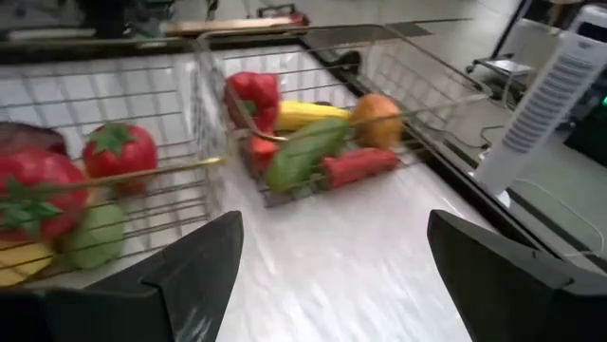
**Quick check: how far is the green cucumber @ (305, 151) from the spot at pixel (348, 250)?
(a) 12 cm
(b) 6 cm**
a

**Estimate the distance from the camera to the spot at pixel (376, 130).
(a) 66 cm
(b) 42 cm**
b

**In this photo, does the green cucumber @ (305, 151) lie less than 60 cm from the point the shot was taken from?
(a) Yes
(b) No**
a

